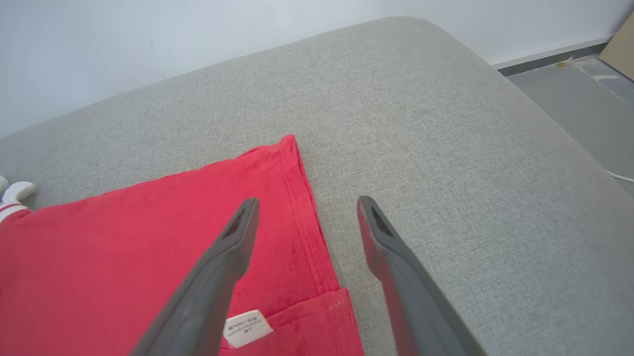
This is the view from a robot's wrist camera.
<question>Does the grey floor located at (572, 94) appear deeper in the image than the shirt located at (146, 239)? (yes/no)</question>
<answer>Yes</answer>
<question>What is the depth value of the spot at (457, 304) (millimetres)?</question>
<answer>171 millimetres</answer>
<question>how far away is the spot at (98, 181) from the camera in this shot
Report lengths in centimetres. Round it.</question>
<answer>26 centimetres</answer>
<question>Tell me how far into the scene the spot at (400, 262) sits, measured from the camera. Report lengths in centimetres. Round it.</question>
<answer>7 centimetres</answer>
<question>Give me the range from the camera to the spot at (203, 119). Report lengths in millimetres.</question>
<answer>298 millimetres</answer>
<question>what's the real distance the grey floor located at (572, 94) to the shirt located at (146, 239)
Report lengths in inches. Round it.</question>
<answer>43 inches</answer>
